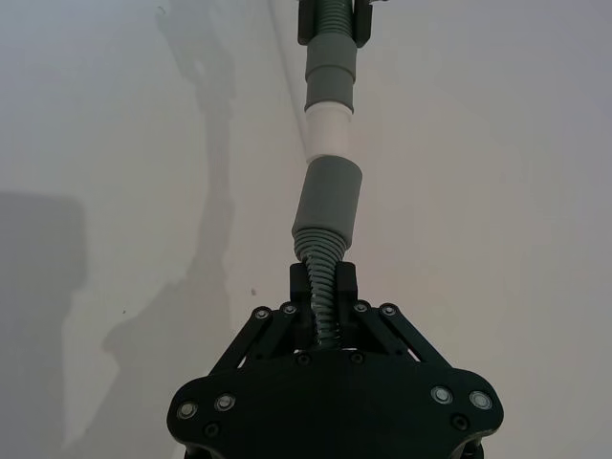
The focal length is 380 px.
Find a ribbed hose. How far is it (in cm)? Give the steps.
Position in the image: (326, 23)
Edge pixels: (316, 18), (352, 18)
Size in pixels = 352 − 316 = 36 px
Physical size ≈ 2.0 cm
Distance = focal length × physical size ÷ size in pixels = 380 × 2.0 ÷ 36 = 21.1 cm
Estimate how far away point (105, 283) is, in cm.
18.7
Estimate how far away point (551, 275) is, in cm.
34.3
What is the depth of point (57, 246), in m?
0.175
